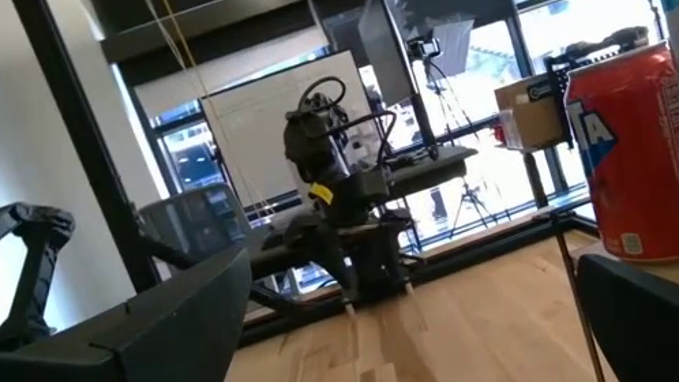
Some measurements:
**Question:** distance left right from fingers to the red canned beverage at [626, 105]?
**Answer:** 12.4 centimetres right.

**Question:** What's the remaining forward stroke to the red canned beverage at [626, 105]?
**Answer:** Roughly 14.9 centimetres.

